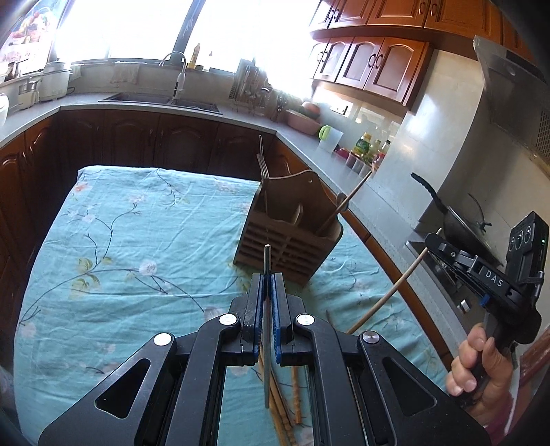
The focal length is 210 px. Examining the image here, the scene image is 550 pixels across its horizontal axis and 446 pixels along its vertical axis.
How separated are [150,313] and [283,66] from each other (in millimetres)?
2092

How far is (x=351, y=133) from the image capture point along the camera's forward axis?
4.504 ft

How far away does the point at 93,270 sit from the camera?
0.799 ft

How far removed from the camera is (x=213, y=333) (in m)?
0.067

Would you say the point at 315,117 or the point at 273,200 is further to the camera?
the point at 315,117

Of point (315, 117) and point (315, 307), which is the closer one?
point (315, 307)

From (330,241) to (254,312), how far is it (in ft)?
0.857

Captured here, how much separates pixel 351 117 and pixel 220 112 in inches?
38.06

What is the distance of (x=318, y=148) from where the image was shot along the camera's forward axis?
1.266 m

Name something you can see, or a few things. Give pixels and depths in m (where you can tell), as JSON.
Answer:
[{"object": "fork", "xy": [264, 168]}, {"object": "thin dark metal utensil", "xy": [267, 329]}, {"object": "floral tablecloth", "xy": [131, 247], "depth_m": 0.309}, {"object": "wooden utensil holder", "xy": [289, 233], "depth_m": 0.322}, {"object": "long wooden stick", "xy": [353, 192], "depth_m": 0.341}]

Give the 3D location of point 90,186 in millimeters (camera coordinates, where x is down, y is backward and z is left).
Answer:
(-93, -370, 409)

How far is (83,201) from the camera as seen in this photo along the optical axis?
13.01 inches

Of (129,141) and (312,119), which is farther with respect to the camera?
(312,119)

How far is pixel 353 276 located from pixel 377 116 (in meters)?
1.242

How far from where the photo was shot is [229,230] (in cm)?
43.7

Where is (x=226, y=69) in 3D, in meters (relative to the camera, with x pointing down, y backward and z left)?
(-1.338, -1.434, 0.328)

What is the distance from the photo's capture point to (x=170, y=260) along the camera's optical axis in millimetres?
325

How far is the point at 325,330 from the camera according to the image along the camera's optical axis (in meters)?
0.068
